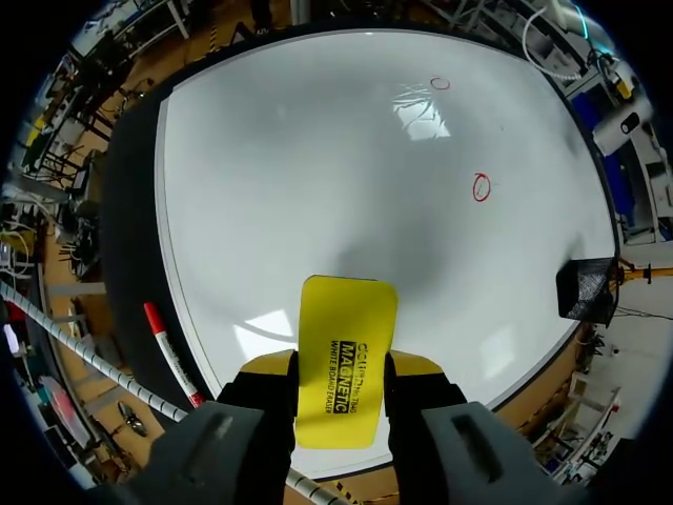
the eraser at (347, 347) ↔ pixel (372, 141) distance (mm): 187
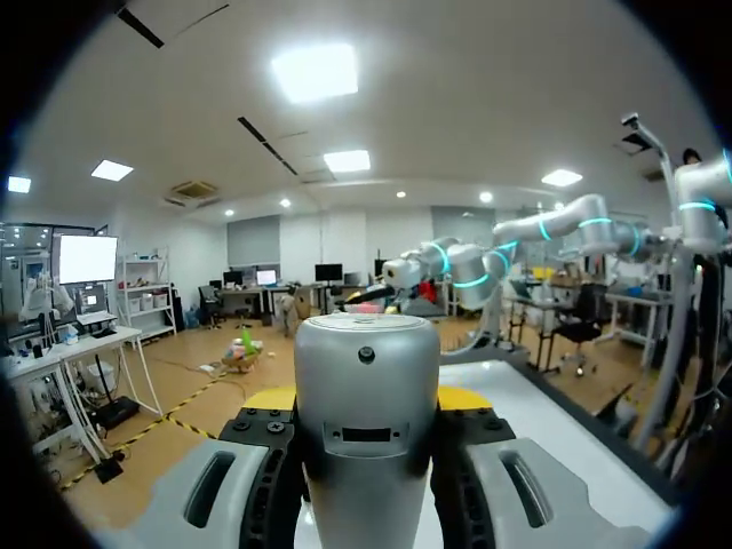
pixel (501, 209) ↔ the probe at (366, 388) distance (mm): 6378
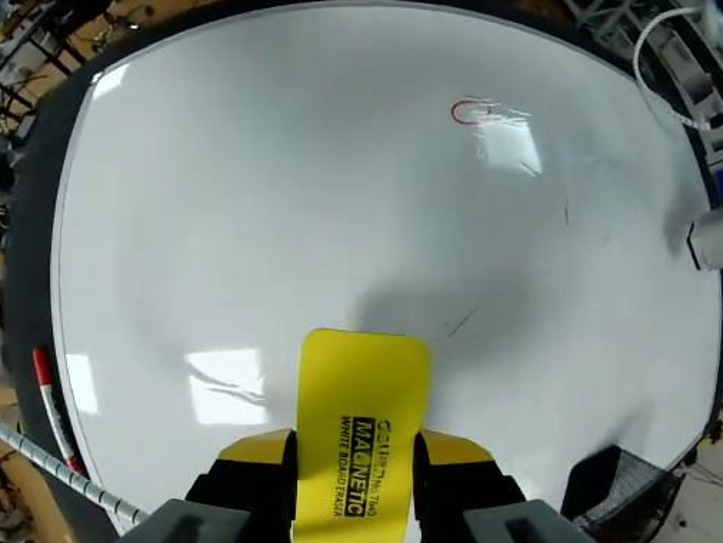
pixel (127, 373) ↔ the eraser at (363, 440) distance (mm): 191
